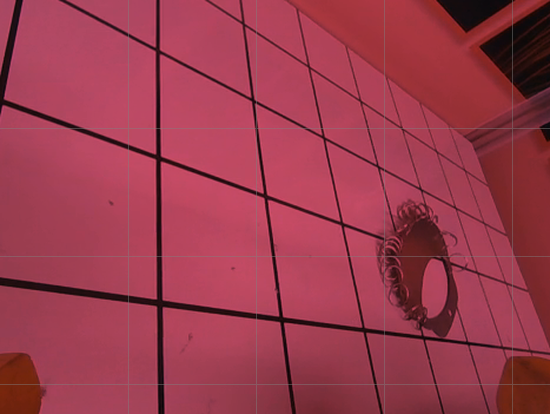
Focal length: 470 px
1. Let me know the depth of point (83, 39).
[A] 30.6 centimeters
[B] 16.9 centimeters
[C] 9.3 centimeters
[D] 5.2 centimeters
A
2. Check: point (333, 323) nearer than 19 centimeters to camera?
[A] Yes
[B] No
B
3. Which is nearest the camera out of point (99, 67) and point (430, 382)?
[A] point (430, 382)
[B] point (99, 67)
B
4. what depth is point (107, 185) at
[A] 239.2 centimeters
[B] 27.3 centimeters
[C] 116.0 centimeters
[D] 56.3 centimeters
B
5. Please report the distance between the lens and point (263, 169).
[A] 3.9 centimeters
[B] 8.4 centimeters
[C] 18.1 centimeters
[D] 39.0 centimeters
D
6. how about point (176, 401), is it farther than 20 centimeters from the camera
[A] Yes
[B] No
A
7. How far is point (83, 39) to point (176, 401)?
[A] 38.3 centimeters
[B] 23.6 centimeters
B
